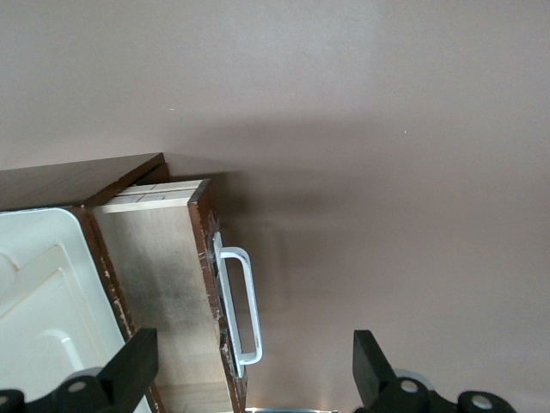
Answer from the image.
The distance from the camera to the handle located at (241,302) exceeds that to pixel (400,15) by 18.6 centimetres.
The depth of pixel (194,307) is 44.8 centimetres.
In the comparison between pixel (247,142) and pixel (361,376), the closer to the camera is pixel (361,376).
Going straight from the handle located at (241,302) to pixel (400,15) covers 50.0 centimetres.
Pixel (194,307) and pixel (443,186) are 40.2 centimetres apart.
